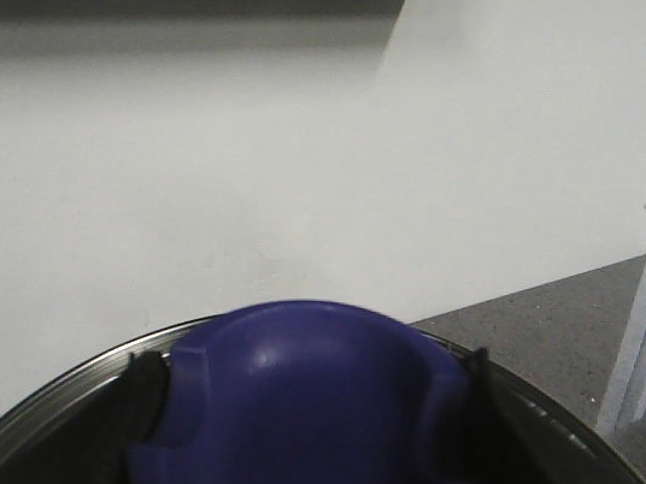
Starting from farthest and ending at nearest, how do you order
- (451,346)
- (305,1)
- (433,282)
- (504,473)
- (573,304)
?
(573,304) → (433,282) → (305,1) → (451,346) → (504,473)

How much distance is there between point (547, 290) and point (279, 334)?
0.541m

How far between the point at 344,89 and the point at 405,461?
0.346 meters

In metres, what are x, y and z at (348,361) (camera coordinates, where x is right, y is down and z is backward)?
(0.005, 0.024, -0.122)

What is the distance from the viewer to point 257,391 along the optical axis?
11.6 centimetres

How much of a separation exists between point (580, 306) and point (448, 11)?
0.316m

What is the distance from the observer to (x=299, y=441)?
0.112m

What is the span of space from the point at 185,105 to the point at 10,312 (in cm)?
16.7

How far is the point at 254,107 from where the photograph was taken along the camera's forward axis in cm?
39.4

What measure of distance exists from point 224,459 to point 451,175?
0.429m

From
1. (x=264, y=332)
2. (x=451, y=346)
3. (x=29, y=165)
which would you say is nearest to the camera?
(x=264, y=332)

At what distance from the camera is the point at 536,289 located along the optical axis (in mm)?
610

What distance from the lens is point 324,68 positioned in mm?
408

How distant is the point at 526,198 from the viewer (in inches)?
22.13

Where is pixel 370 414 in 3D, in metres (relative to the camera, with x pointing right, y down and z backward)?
(0.009, 0.033, -0.115)

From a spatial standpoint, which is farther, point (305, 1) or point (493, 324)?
point (493, 324)

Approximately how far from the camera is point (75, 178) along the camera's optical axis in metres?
0.354

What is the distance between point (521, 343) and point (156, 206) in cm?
33.7

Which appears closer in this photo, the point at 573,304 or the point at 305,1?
the point at 305,1

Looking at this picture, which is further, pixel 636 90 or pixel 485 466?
pixel 636 90

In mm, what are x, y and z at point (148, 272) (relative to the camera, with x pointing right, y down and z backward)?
(-118, 21, -402)

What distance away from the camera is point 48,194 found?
350mm

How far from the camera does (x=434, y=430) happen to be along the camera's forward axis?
10.6cm
